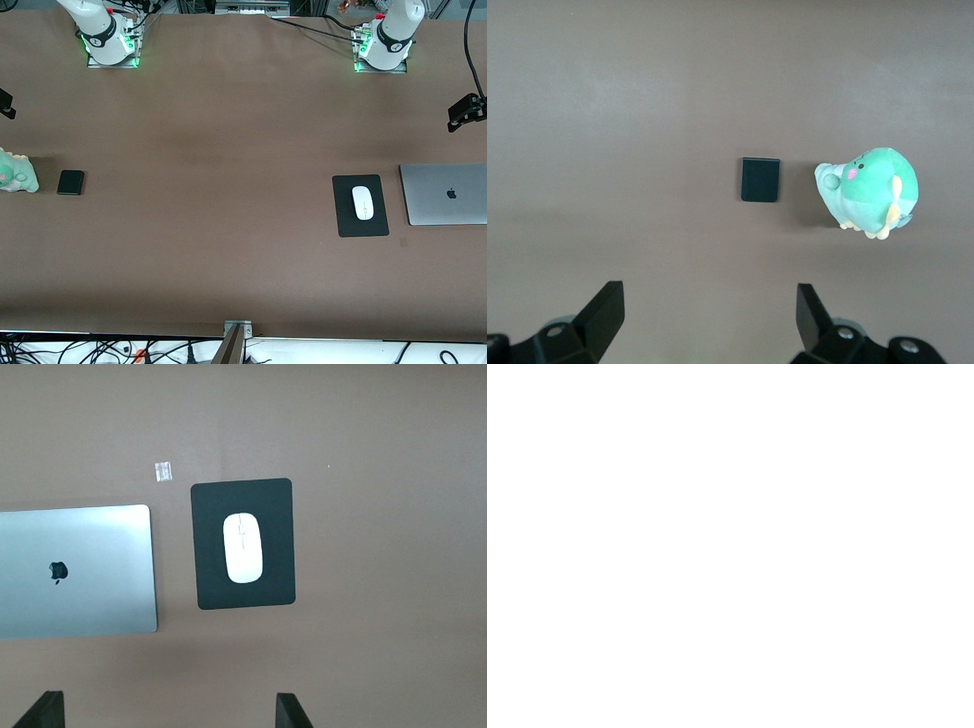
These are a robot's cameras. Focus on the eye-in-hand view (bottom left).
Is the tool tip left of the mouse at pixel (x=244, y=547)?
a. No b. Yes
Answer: b. Yes
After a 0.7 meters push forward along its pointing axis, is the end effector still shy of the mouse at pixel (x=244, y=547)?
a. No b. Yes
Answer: a. No
